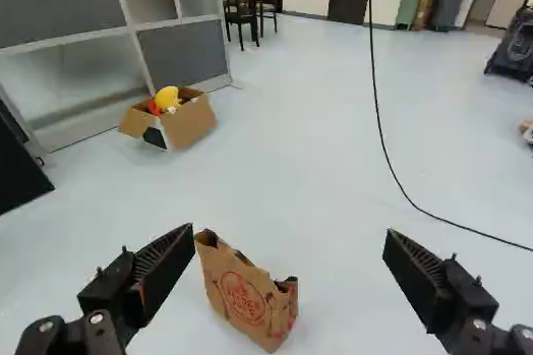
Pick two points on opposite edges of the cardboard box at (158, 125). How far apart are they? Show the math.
True size ≈ 59.4 cm
Opposite edges: (131, 136), (209, 107)
Size in pixels = √((209 − 131)² + (136 − 107)²) = 83 px
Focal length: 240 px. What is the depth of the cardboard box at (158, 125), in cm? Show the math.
Distance = focal length × true size ÷ size in pixels = 240 × 59.4 ÷ 83 = 171.8 cm
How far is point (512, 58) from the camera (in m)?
2.915
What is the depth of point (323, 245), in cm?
122.4
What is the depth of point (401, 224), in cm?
132.1
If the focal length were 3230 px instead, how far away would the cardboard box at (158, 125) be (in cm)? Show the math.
Distance = focal length × true size ÷ size in pixels = 3230 × 59.4 ÷ 83 = 2311.6 cm
